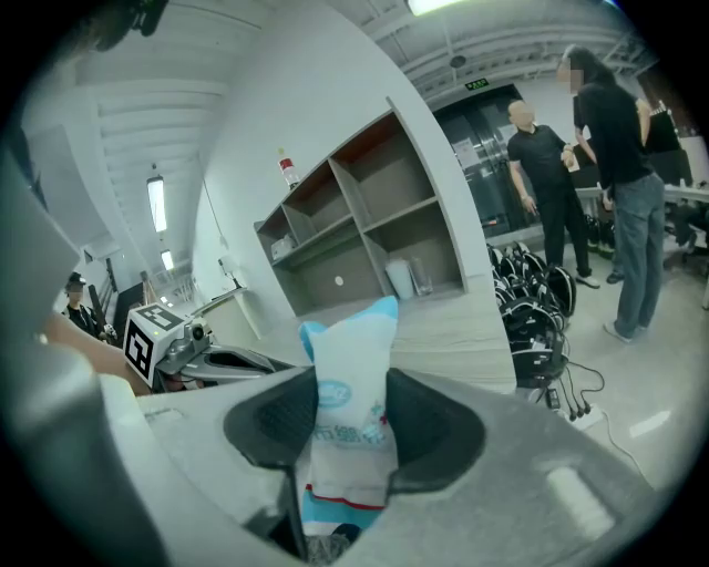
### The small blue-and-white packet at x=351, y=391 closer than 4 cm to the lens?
No

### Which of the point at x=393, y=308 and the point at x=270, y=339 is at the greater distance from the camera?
The point at x=270, y=339

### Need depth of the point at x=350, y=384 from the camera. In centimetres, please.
8.7 cm

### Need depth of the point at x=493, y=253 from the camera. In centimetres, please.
136.9 cm

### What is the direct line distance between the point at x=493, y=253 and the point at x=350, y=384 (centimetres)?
190.6 cm

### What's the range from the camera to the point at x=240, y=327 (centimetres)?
111.0 cm

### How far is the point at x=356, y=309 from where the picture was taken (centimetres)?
69.5 cm

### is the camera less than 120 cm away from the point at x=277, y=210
Yes

